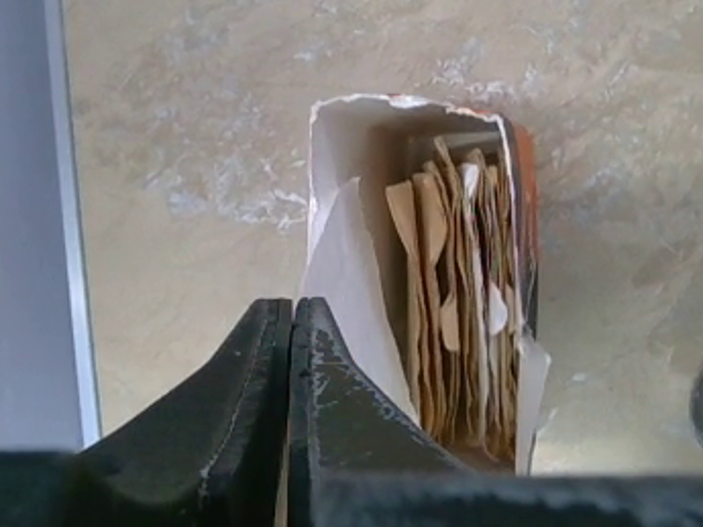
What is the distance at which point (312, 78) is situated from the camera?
366mm

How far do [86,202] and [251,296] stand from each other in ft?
0.335

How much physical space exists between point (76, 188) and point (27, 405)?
0.381ft

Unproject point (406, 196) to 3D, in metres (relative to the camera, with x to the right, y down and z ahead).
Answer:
(0.017, -0.021, 0.243)

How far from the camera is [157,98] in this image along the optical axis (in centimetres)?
38.8

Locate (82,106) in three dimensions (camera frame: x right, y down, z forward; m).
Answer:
(-0.139, -0.081, 0.401)

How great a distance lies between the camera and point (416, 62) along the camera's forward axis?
1.154 ft

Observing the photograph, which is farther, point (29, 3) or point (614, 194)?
point (29, 3)

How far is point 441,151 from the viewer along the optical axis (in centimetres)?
23.8

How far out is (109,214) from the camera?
15.77 inches

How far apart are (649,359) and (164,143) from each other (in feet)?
0.800

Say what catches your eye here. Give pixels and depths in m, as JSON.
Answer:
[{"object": "open filter box", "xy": [463, 277], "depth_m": 0.242}, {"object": "coffee filter", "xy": [345, 281], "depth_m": 0.198}]

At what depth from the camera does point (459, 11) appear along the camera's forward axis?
1.131ft

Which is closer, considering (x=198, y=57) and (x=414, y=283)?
(x=414, y=283)

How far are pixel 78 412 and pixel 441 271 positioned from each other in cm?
28.4

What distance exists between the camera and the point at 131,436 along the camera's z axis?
0.274ft

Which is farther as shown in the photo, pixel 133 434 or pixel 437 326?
pixel 437 326

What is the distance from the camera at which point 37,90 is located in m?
0.432
